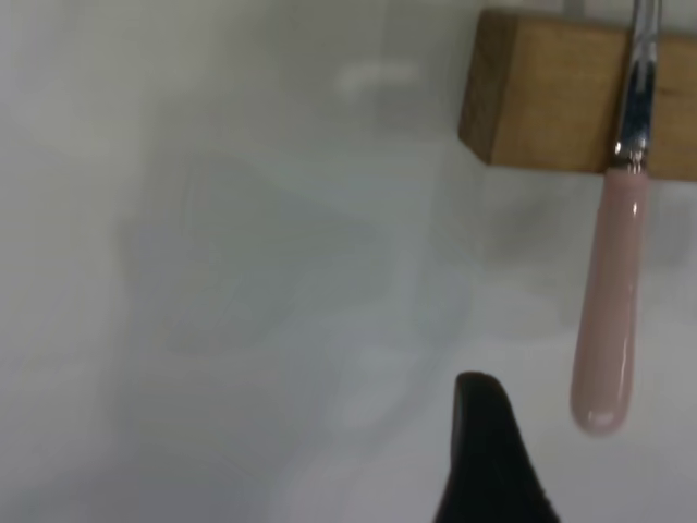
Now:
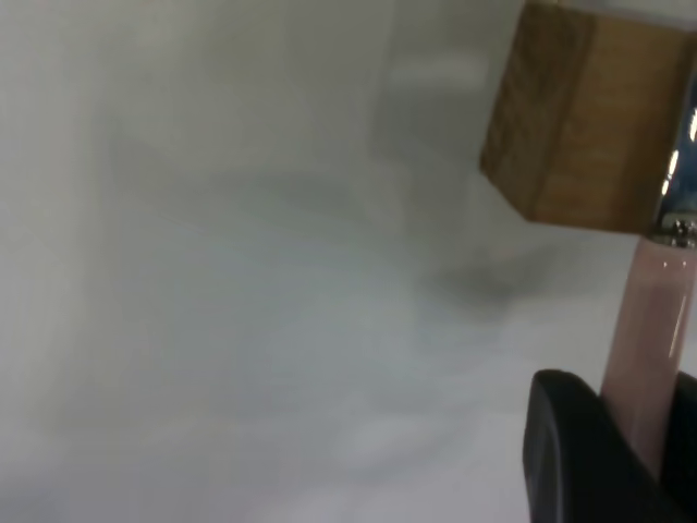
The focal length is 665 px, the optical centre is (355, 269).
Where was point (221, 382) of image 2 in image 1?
[273, 325]
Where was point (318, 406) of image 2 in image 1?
[352, 344]
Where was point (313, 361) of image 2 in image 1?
[345, 304]
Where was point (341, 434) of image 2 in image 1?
[371, 367]
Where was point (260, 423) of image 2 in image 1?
[306, 359]
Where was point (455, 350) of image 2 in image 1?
[461, 292]
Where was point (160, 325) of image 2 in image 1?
[224, 277]
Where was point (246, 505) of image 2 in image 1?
[297, 431]
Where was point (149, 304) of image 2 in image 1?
[216, 260]
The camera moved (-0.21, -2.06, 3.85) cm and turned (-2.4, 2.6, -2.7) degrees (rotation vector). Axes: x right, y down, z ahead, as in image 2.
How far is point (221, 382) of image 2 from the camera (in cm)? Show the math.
Match in image 1: (273, 325)
Lens distortion: small
With the camera's turn undone = (273, 325) rotated by (2.4, -2.6, 2.7) degrees = (241, 293)
Shift in y = 293 - 382 = -89 px
Pixels from centre = 293 - 269 = 24 px
Depth = (focal length * move down - pixels from centre * move ahead) / shift = (665 * (-2.06) - 24 * 3.85) / (-89) = (-1369.9 - 92.4) / (-89) = -1462.3 / (-89) = 16.4 cm
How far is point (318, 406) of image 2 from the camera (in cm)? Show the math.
Match in image 1: (352, 344)
Lens distortion: small
With the camera's turn undone = (352, 344) rotated by (2.4, -2.6, 2.7) degrees = (319, 315)
Shift in y = 315 - 406 = -91 px
Pixels from centre = 315 - 269 = 46 px
Depth = (focal length * move down - pixels from centre * move ahead) / shift = (665 * (-2.06) - 46 * 3.85) / (-91) = (-1369.9 - 177.1) / (-91) = -1547 / (-91) = 17.0 cm
